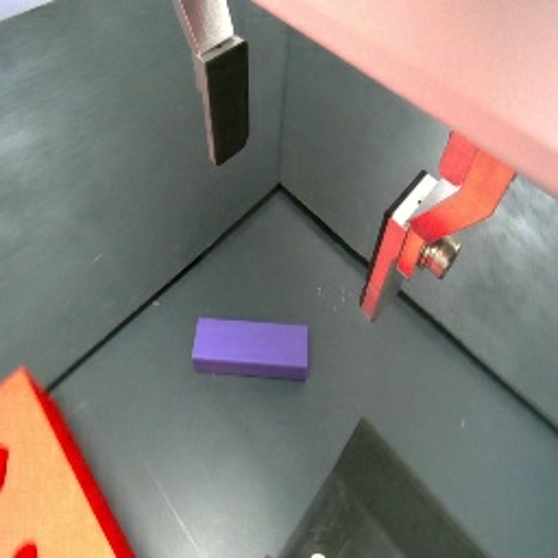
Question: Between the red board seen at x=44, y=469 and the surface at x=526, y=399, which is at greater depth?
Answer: surface at x=526, y=399

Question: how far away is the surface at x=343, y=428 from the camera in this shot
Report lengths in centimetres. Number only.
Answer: 29

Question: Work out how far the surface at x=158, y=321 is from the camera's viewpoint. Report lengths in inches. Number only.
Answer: 13

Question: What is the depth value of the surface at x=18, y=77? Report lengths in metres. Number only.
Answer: 0.27

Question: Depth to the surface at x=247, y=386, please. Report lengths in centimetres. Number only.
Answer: 30

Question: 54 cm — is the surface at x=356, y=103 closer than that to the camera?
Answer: Yes.

